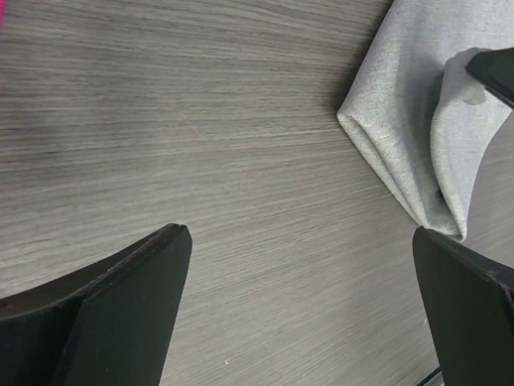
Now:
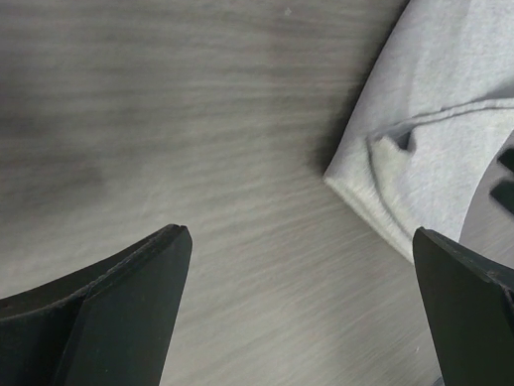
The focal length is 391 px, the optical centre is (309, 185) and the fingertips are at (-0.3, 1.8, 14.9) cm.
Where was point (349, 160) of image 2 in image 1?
[360, 98]
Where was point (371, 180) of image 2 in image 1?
[381, 120]
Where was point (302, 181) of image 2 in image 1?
[317, 120]
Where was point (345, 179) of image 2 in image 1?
[357, 114]
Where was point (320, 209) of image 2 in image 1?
[333, 151]
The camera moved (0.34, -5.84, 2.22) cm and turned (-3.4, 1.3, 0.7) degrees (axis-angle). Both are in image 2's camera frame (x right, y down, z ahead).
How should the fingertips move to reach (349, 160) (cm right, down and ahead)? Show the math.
In image 1: (360, 98)
Lens distortion: small
With the camera's turn undone = (360, 98) rotated by (3.4, -1.3, -0.7) degrees = (350, 73)
Disparity in y = 73 - 160 = -87 px
Pixels from centre = 73 - 185 = -112 px
Depth = (focal length × move down - pixels from centre × move ahead) / disparity = (391 × (-5.84) - (-112) × 2.22) / (-87) = (-2283.44 - (-248.64)) / (-87) = -2034.8 / (-87) = 23.4 cm
Right of the camera = (x - centre x) × depth / focal length = (349 - 309) × 23.4 / 391 = 2.4 cm
Down from the camera = (y - centre y) × depth / focal length = (160 - 185) × 23.4 / 391 = -1.5 cm
From the fingertips = (right, down, depth) - fingertips = (2.4, -1.5, 23.4) - (-0.3, 1.8, 14.9) = (2.7, -3.3, 8.5) cm
Between the fingers? no
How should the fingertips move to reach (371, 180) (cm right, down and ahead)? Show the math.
In image 1: (381, 120)
Lens distortion: small
With the camera's turn undone = (381, 120) rotated by (3.4, -1.3, -0.7) degrees = (372, 95)
Disparity in y = 95 - 180 = -85 px
Pixels from centre = 95 - 185 = -90 px
Depth = (focal length × move down - pixels from centre × move ahead) / disparity = (391 × (-5.84) - (-90) × 2.22) / (-85) = (-2283.44 - (-199.8)) / (-85) = -2083.64 / (-85) = 24.5 cm
Right of the camera = (x - centre x) × depth / focal length = (371 - 309) × 24.5 / 391 = 3.9 cm
Down from the camera = (y - centre y) × depth / focal length = (180 - 185) × 24.5 / 391 = -0.3 cm
From the fingertips = (right, down, depth) - fingertips = (3.9, -0.3, 24.5) - (-0.3, 1.8, 14.9) = (4.2, -2.1, 9.6) cm
Between the fingers? no
